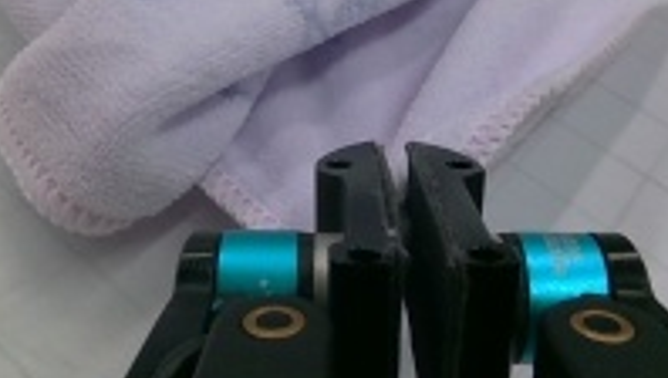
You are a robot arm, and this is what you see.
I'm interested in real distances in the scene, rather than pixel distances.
Q: The spot at pixel (38, 140) to the spot at pixel (608, 285), how far? A rough figure will do. Spell it out.
A: Eight centimetres
Q: Is the spot at pixel (608, 285) nearer to the point the photo was taken from than the spot at pixel (15, 150)?
A: Yes
Q: Say the depth of the spot at pixel (123, 136). A rough figure will do. Spell it out.
A: Ten centimetres
